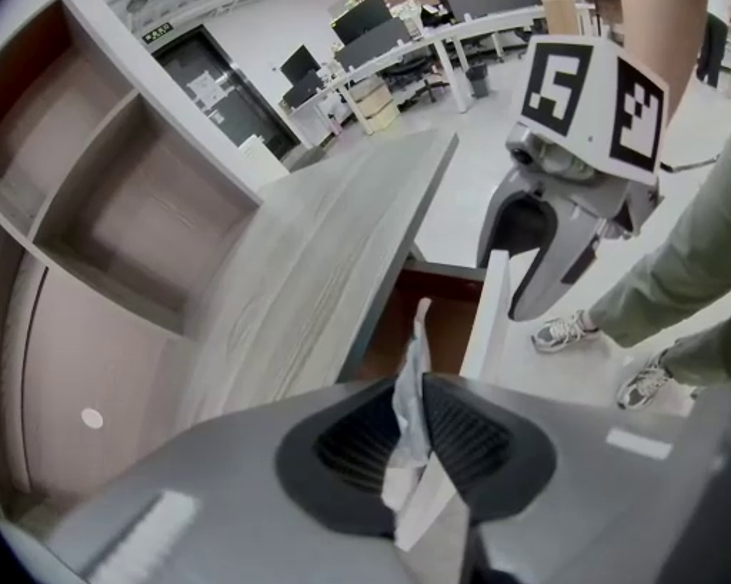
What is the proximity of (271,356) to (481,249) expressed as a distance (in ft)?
0.65

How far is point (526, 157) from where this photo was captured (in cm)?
10.6

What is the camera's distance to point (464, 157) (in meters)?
1.19

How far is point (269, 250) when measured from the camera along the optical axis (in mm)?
212

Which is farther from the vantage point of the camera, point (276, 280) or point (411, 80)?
point (411, 80)

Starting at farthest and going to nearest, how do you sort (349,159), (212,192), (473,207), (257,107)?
(257,107)
(473,207)
(212,192)
(349,159)

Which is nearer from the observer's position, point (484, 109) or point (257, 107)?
point (484, 109)

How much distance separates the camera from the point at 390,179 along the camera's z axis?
0.15 m

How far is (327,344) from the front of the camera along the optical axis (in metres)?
0.11

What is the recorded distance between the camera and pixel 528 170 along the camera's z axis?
4.63 inches

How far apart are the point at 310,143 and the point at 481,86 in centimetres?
249.2

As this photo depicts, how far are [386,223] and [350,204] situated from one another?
1.97 inches

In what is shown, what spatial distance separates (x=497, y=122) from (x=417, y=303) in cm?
189.5

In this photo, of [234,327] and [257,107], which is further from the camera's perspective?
[257,107]

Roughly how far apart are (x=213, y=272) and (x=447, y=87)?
10.726 feet

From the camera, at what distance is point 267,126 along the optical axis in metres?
2.47

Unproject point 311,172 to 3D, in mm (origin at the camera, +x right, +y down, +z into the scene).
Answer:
(-78, -162, 270)

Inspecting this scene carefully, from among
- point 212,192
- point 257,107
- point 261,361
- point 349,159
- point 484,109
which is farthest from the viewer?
point 257,107

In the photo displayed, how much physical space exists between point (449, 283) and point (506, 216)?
81 mm

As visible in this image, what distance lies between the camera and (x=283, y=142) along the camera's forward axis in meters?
2.71

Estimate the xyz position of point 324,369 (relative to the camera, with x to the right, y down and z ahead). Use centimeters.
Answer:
(-2.1, 3.8, 10.6)

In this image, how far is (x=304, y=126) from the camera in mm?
2689

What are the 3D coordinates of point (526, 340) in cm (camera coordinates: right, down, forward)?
(53.1, 17.8, 59.6)
